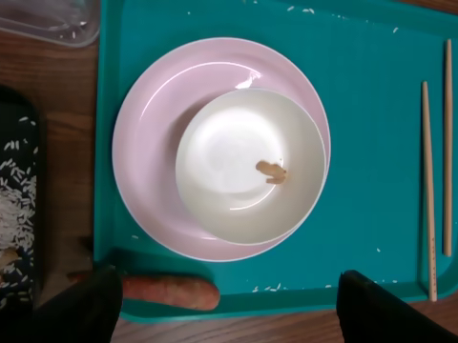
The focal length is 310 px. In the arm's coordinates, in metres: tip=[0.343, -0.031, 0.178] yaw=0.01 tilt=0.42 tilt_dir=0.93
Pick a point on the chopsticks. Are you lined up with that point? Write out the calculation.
Chopsticks: at (428, 164)
Where the gripper would land: (177, 190)
Gap right in the image ≈ 0.272 m
Gap up in the image ≈ 0.013 m
Image right, in the arm's axes = (cos(yaw), sin(yaw)) = (cos(0.01), sin(0.01)) = (1.000, 0.010)
Image up, in the arm's axes = (-sin(yaw), cos(yaw)) = (-0.010, 1.000)
Move = gap right · image right + gap up · image up = 0.272 · (1.000, 0.010) + 0.013 · (-0.010, 1.000) = (0.272, 0.016) m
New position = tip + move = (0.343, -0.031) + (0.272, 0.016) = (0.615, -0.015) m
Distance to move = √(0.272² + 0.016²) = 0.272 m
Lined up (within 0.02 m)? 0.272 ≥ 0.02, so no
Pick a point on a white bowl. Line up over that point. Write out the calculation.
White bowl: at (239, 162)
Where the gripper would land: (177, 190)
Gap right in the image ≈ 0.057 m
Gap up in the image ≈ 0.019 m
Image right, in the arm's axes = (cos(yaw), sin(yaw)) = (cos(0.01), sin(0.01)) = (1.000, 0.010)
Image up, in the arm's axes = (-sin(yaw), cos(yaw)) = (-0.010, 1.000)
Move = gap right · image right + gap up · image up = 0.057 · (1.000, 0.010) + 0.019 · (-0.010, 1.000) = (0.057, 0.020) m
New position = tip + move = (0.343, -0.031) + (0.057, 0.020) = (0.400, -0.011) m
Distance to move = √(0.057² + 0.020²) = 0.060 m
Lined up to begin with (within 0.02 m)? 0.060 ≥ 0.02, so no
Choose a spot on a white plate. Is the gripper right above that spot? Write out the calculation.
White plate: at (149, 143)
Where the gripper would land: (177, 190)
Gap right in the image ≈ -0.021 m
Gap up in the image ≈ 0.036 m
Image right, in the arm's axes = (cos(yaw), sin(yaw)) = (cos(0.01), sin(0.01)) = (1.000, 0.010)
Image up, in the arm's axes = (-sin(yaw), cos(yaw)) = (-0.010, 1.000)
Move = gap right · image right + gap up · image up = -0.021 · (1.000, 0.010) + 0.036 · (-0.010, 1.000) = (-0.021, 0.036) m
New position = tip + move = (0.343, -0.031) + (-0.021, 0.036) = (0.322, 0.005) m
Distance to move = √((-0.021)² + 0.036²) = 0.042 m
Lined up (within 0.02 m)? 0.042 ≥ 0.02, so no
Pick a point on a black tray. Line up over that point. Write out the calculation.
Black tray: at (21, 125)
Where the gripper would land: (177, 190)
Gap right in the image ≈ -0.116 m
Gap up in the image ≈ 0.050 m
Image right, in the arm's axes = (cos(yaw), sin(yaw)) = (cos(0.01), sin(0.01)) = (1.000, 0.010)
Image up, in the arm's axes = (-sin(yaw), cos(yaw)) = (-0.010, 1.000)
Move = gap right · image right + gap up · image up = -0.116 · (1.000, 0.010) + 0.050 · (-0.010, 1.000) = (-0.117, 0.049) m
New position = tip + move = (0.343, -0.031) + (-0.117, 0.049) = (0.226, 0.018) m
Distance to move = √((-0.117)² + 0.049²) = 0.127 m
Lined up to begin with (within 0.02 m)? 0.127 ≥ 0.02, so no
